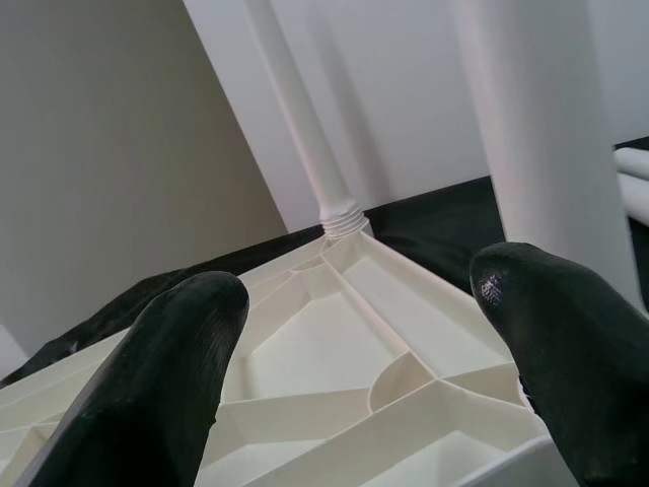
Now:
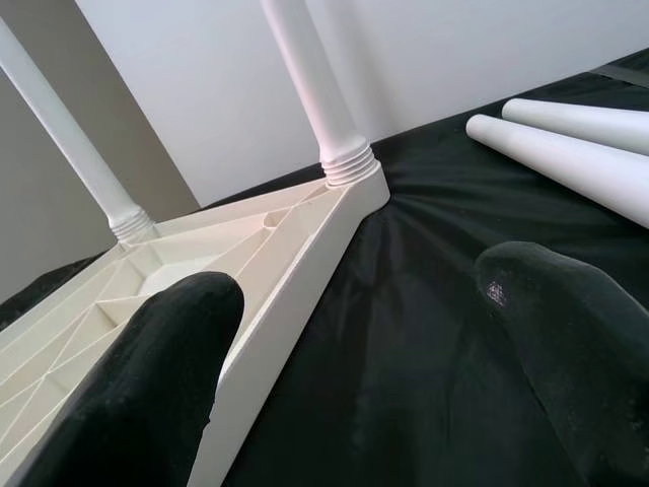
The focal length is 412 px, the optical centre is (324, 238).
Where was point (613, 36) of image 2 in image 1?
out of view
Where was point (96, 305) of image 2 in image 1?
hidden
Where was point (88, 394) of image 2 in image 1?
on the gripper
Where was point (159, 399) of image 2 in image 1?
on the gripper
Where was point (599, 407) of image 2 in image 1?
on the gripper
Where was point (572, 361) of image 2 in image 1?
on the gripper
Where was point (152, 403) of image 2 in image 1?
on the gripper
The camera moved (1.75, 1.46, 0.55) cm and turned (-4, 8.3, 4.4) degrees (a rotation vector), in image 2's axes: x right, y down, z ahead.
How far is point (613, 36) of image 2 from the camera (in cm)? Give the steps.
Same point in image 1: out of view, so can't triangulate
Depth ≈ 37.5 cm
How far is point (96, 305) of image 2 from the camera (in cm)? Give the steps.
Same point in image 1: hidden, so can't triangulate
Depth ≈ 35.5 cm
